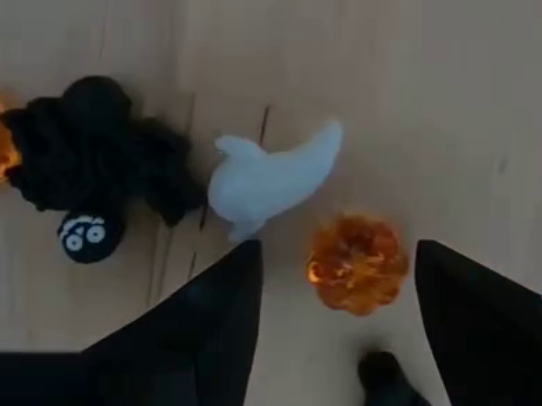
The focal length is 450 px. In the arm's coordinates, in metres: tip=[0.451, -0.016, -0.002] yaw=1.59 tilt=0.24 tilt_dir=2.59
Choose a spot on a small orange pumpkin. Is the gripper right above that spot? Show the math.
Small orange pumpkin: pixel (357, 263)
Spot straight below the gripper: (335, 257)
Offset right in the picture ~ 0.003 m
Offset up in the picture ~ 0.001 m
Picture right, in the arm's axes = (cos(yaw), sin(yaw)) = (cos(1.59), sin(1.59)) = (-0.019, 1.000)
Picture up, in the arm's axes = (-sin(yaw), cos(yaw)) = (-1.000, -0.019)
Move = offset right * picture right + offset up * picture up = 0.003 * (-0.019, 1.000) + 0.001 * (-1.000, -0.019) = (-0.001, 0.003) m
Goal = tip + move = (0.451, -0.016) + (-0.001, 0.003) = (0.450, -0.013) m
Distance to move = sqrt((-0.001)**2 + 0.003**2) = 0.003 m
Lined up (within 0.02 m)? 0.003 < 0.02, so yes
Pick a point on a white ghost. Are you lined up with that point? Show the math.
White ghost: pixel (268, 180)
Spot straight below the gripper: (335, 257)
Offset right in the picture ~ -0.017 m
Offset up in the picture ~ 0.020 m
Picture right, in the arm's axes = (cos(yaw), sin(yaw)) = (cos(1.59), sin(1.59)) = (-0.019, 1.000)
Picture up, in the arm's axes = (-sin(yaw), cos(yaw)) = (-1.000, -0.019)
Move = offset right * picture right + offset up * picture up = -0.017 * (-0.019, 1.000) + 0.020 * (-1.000, -0.019) = (-0.020, -0.017) m
Goal = tip + move = (0.451, -0.016) + (-0.020, -0.017) = (0.431, -0.033) m
Distance to move = sqrt((-0.020)**2 + (-0.017)**2) = 0.026 m
Lined up (within 0.02 m)? 0.026 >= 0.02, so no
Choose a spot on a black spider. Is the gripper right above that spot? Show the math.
Black spider: pixel (96, 159)
Spot straight below the gripper: (335, 257)
Offset right in the picture ~ -0.052 m
Offset up in the picture ~ 0.026 m
Picture right, in the arm's axes = (cos(yaw), sin(yaw)) = (cos(1.59), sin(1.59)) = (-0.019, 1.000)
Picture up, in the arm's axes = (-sin(yaw), cos(yaw)) = (-1.000, -0.019)
Move = offset right * picture right + offset up * picture up = -0.052 * (-0.019, 1.000) + 0.026 * (-1.000, -0.019) = (-0.025, -0.052) m
Goal = tip + move = (0.451, -0.016) + (-0.025, -0.052) = (0.426, -0.068) m
Distance to move = sqrt((-0.025)**2 + (-0.052)**2) = 0.058 m
Lined up (within 0.02 m)? 0.058 >= 0.02, so no
